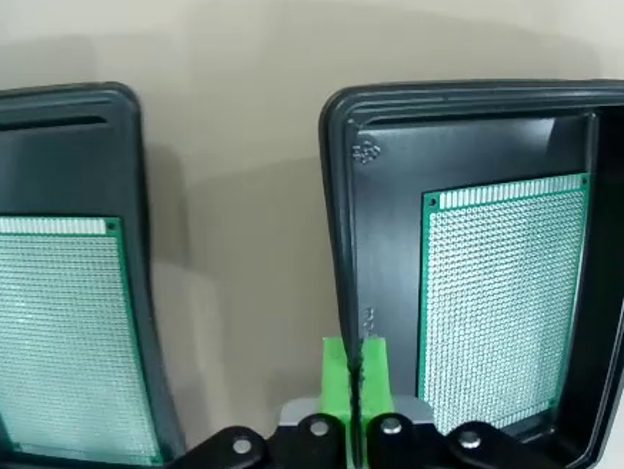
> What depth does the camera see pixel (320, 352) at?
207 mm
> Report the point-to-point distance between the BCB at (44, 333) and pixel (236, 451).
130 mm
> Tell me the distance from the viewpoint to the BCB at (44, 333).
189 mm
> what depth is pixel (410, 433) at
107 mm
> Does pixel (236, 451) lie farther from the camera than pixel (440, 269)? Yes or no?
no
